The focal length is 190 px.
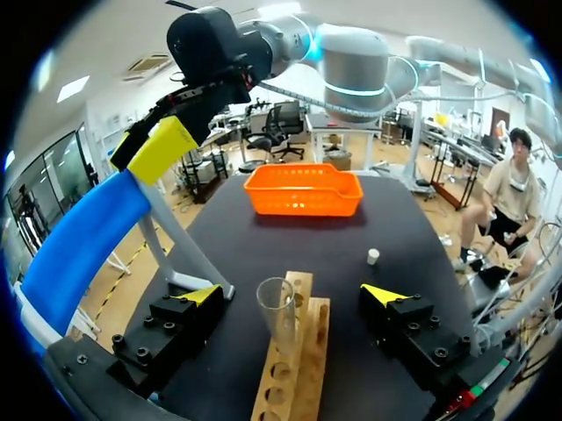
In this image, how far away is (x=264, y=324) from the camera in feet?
0.873

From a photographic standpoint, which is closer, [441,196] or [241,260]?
[241,260]

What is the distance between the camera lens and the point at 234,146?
402.1cm

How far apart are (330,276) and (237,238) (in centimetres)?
23.6

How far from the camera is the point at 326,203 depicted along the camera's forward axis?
44.6cm

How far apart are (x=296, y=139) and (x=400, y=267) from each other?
3783mm

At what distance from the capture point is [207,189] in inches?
90.60

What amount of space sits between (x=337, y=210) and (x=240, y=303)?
0.312 metres

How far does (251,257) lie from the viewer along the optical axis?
0.386 metres

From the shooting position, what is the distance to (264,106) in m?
3.925

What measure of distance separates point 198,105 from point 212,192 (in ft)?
7.852

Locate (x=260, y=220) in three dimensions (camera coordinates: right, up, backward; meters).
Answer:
(-0.078, -0.003, -0.485)

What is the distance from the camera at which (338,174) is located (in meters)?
0.533

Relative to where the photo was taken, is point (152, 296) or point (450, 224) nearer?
point (152, 296)

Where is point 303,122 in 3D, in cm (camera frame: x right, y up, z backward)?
(23.7, 173.3, -300.5)

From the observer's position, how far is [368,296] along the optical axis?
9.4 centimetres

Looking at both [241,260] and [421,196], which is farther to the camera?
[421,196]
